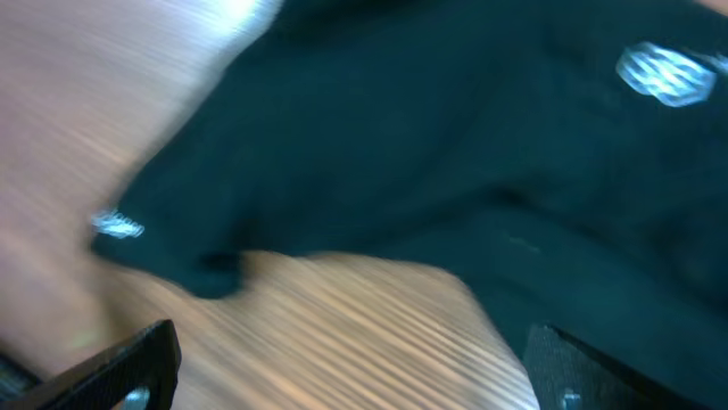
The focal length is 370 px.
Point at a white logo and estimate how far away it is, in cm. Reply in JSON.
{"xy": [667, 72], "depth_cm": 19.0}
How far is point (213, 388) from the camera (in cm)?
27.7
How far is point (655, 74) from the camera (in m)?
0.191
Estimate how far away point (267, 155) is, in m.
0.245
